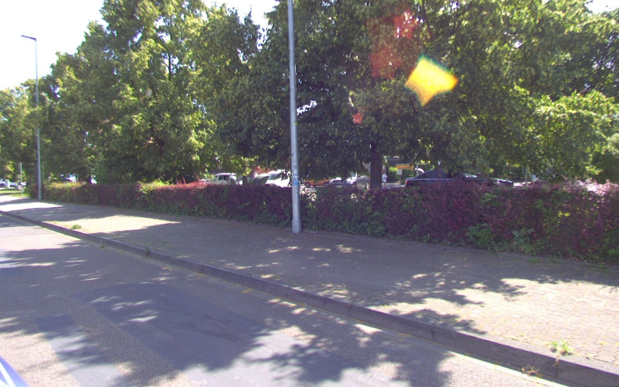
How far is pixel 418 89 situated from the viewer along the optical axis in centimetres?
683

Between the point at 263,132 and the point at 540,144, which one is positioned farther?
the point at 263,132

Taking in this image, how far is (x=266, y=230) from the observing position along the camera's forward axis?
988 cm

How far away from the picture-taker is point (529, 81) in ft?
23.1

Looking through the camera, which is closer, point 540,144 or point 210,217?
point 540,144

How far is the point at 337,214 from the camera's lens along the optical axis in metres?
8.61

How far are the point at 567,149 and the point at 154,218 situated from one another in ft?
39.0

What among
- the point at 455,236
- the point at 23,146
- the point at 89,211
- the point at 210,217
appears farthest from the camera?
the point at 23,146

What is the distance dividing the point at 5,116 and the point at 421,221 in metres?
45.8

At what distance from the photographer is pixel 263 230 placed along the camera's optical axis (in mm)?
9708

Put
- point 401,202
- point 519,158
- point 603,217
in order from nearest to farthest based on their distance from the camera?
point 603,217 → point 401,202 → point 519,158

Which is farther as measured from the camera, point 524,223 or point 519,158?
point 519,158

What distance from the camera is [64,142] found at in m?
26.0

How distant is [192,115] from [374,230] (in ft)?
42.4

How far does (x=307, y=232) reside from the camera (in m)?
9.07

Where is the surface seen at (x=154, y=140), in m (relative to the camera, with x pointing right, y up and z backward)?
(-7.54, 2.51, -19.71)

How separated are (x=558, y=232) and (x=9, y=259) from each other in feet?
32.2

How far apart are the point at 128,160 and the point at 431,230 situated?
15545 millimetres

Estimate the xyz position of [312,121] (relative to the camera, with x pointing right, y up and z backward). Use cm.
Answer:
(10, 181, -1029)

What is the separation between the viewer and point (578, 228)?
560 cm

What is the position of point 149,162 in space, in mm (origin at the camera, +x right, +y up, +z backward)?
(-6684, 1294, -16954)

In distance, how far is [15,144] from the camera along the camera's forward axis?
37714 millimetres

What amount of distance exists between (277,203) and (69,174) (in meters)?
24.1
